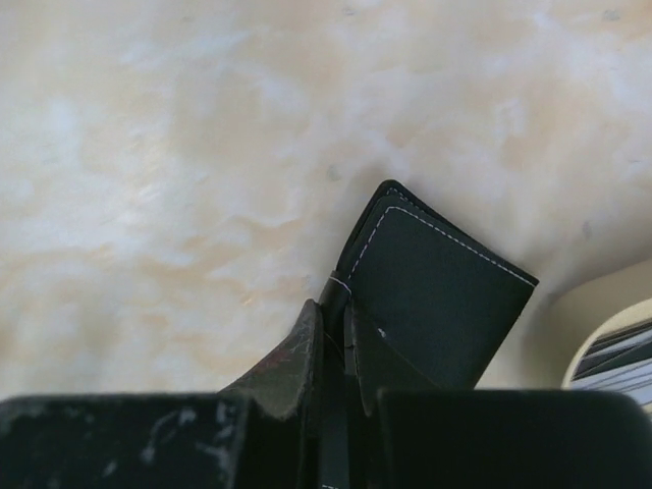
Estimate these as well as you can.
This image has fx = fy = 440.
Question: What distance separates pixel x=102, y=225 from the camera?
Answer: About 18.9 centimeters.

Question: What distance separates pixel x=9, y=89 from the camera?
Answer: About 18.5 centimeters.

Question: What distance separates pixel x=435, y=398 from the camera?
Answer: About 3.3 centimeters.

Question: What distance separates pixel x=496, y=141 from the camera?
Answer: About 17.1 centimeters.

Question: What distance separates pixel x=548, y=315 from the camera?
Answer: About 17.5 centimeters.

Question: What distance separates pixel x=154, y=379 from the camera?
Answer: About 19.7 centimeters.

